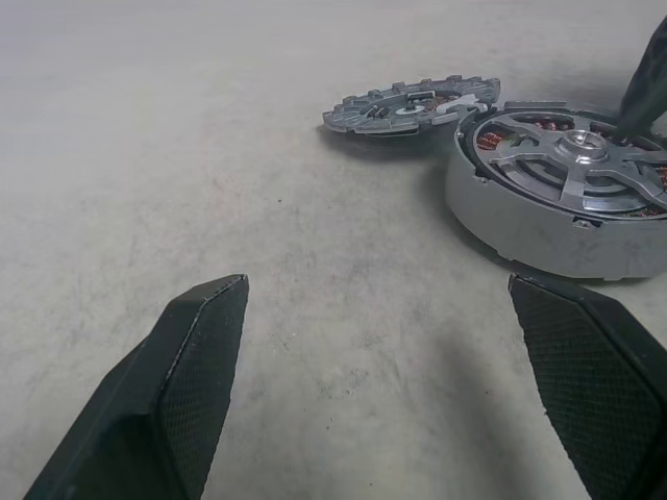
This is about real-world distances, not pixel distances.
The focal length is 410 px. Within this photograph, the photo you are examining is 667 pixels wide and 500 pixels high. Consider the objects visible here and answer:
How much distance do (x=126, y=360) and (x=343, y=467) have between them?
5.5cm

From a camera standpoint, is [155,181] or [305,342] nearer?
[305,342]

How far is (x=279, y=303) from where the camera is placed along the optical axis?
0.130m

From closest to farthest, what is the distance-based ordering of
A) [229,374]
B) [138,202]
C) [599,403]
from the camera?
[599,403], [229,374], [138,202]

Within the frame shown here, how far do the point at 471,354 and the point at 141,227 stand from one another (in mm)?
126

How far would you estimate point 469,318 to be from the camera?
125mm

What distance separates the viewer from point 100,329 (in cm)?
12.2

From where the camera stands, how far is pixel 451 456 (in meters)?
0.095

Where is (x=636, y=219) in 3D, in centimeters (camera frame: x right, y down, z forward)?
(8.6, -1.0, 11.6)

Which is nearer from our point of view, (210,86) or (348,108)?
(348,108)

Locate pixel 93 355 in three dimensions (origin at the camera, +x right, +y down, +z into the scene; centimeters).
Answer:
(-6.8, 2.9, 11.6)

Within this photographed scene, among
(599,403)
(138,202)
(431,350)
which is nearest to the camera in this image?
(599,403)

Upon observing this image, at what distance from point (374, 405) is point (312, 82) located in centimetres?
21.8

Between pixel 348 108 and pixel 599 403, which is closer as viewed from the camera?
pixel 599 403

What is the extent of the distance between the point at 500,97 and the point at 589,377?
210 millimetres

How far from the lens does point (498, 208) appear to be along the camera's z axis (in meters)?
0.131

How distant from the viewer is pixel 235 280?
0.320ft

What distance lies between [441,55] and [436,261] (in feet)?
0.699

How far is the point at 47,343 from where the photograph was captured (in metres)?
0.119

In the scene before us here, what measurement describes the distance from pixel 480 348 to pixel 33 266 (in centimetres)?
15.0

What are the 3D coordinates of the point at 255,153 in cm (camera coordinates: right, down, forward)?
(-3.8, -4.8, 19.9)

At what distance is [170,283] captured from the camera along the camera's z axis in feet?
0.448

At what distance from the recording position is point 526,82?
25.2cm
